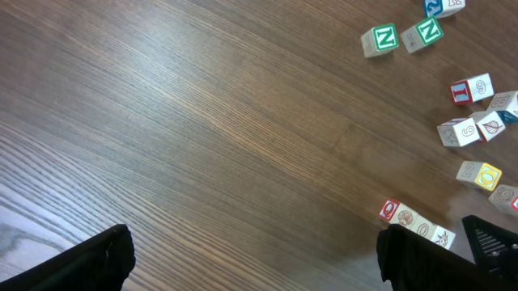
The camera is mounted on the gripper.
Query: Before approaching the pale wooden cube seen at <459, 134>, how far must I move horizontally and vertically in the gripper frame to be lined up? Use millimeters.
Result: Right: 257 mm, down: 62 mm
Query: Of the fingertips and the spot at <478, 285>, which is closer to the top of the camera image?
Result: The fingertips
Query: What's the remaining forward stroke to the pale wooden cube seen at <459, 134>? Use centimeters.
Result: 23.6 cm
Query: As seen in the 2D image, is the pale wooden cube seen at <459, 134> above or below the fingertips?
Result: Above
